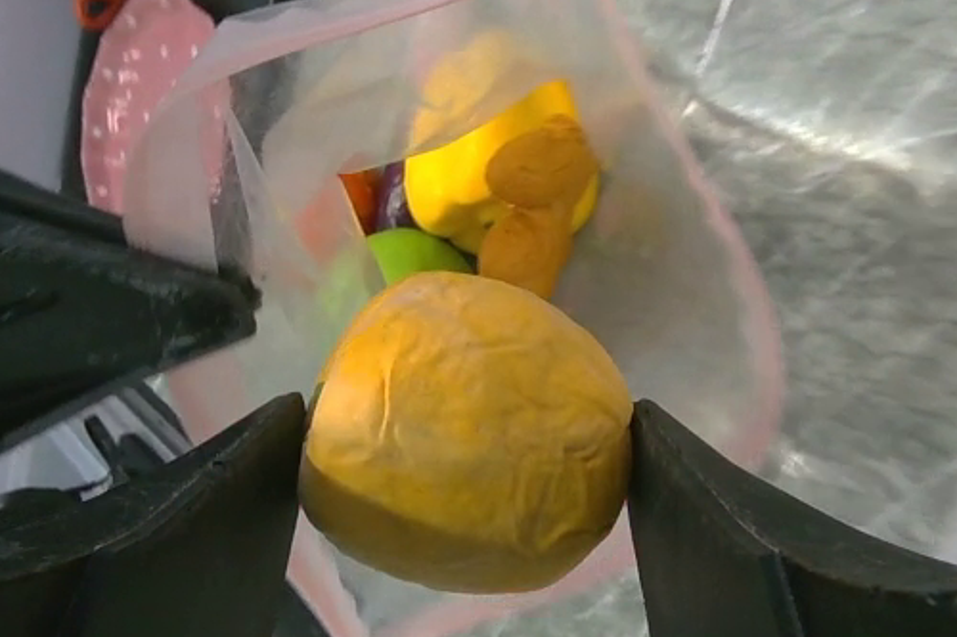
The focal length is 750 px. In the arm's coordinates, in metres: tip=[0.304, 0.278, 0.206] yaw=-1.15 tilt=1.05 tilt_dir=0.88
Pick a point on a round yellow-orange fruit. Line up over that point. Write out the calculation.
Round yellow-orange fruit: pixel (467, 442)
Spot straight below the gripper: (462, 416)
Error right in the picture ≈ 0.019 m
Error up in the picture ≈ -0.001 m
Picture right, in the arm's axes = (cos(yaw), sin(yaw)) = (cos(-1.15), sin(-1.15)) = (0.408, -0.913)
Picture up, in the arm's axes = (-sin(yaw), cos(yaw)) = (0.913, 0.408)
Move = error right × picture right + error up × picture up = 0.019 × (0.408, -0.913) + (-0.001) × (0.913, 0.408) = (0.007, -0.018) m
Target = tip + move = (0.304, 0.278) + (0.007, -0.018) = (0.311, 0.260) m
Length of the move = √(0.007² + (-0.018)²) = 0.019 m
Lined up before the move (within 0.02 m)? 0.019 < 0.02, so yes
